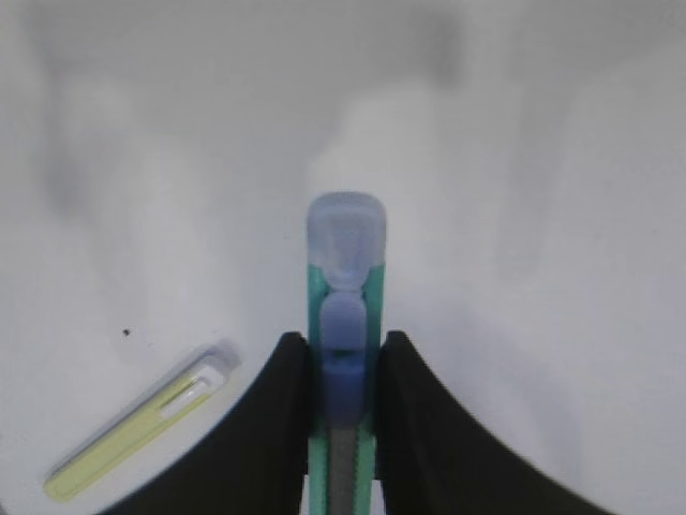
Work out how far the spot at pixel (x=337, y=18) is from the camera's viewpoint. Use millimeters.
194 millimeters
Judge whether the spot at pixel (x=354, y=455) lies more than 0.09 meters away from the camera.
yes
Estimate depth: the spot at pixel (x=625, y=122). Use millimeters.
199 millimeters
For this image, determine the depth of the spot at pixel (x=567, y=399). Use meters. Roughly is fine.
0.24 meters
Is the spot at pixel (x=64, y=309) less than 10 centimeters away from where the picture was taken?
no
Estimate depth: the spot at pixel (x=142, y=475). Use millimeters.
270 millimeters
